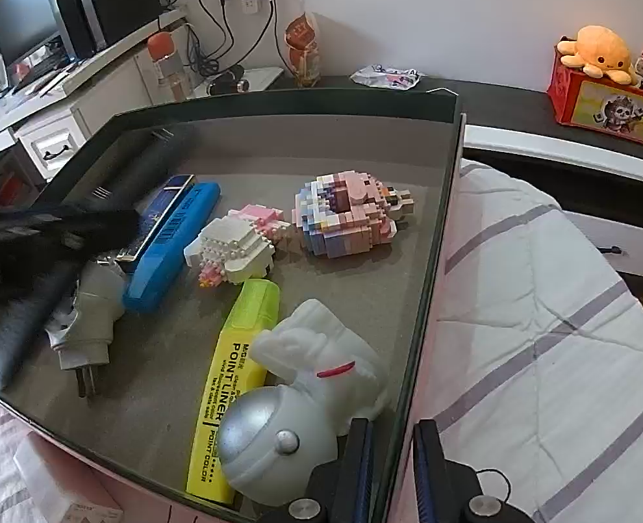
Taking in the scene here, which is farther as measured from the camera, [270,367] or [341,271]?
[341,271]

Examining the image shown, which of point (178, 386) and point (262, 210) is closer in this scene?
point (178, 386)

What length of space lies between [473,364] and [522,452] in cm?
4.4

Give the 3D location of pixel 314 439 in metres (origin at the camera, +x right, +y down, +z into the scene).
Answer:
(-0.003, 0.053, 0.113)

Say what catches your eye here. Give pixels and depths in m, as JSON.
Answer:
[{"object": "tray", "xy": [268, 112], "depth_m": 0.261}]

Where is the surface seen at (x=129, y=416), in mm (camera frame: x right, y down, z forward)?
(-99, 71, 173)

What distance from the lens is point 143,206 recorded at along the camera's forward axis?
0.943 ft

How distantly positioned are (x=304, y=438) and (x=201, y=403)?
7.8 cm

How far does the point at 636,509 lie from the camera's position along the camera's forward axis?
0.100 metres

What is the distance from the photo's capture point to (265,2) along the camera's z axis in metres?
0.995

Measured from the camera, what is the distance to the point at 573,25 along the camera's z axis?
786mm

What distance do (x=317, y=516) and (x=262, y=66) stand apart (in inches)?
51.74

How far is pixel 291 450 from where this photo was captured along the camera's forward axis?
0.356ft

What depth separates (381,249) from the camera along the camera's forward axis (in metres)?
0.212

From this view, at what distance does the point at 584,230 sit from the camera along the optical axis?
0.841 meters

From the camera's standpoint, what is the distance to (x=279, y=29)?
1066 millimetres

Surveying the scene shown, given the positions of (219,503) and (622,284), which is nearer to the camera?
(219,503)

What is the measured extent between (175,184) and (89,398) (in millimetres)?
150
